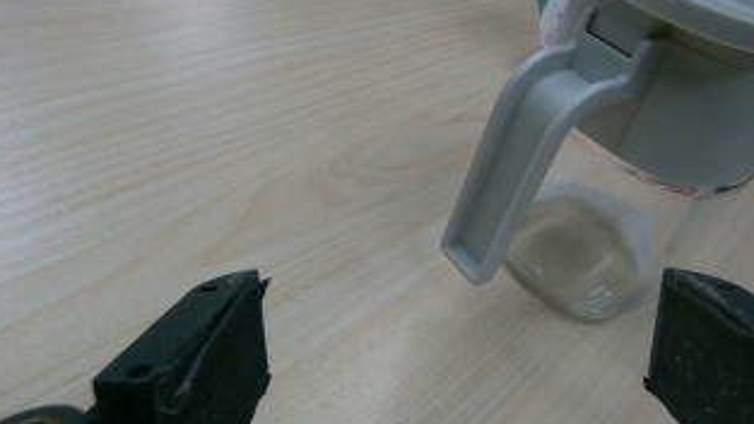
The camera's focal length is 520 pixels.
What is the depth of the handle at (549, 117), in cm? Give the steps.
Actual size ≈ 7.5 cm
Opposite edges: (444, 247), (608, 45)
Size in pixels = sqrt((608 - 444)^2 + (247 - 45)^2) = 260 px
Distance from the camera = focal length * actual size / size in pixels = 520 * 7.5 / 260 = 15.0 cm
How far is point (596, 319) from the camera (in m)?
0.206
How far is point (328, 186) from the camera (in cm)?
23.0
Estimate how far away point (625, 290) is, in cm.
22.2
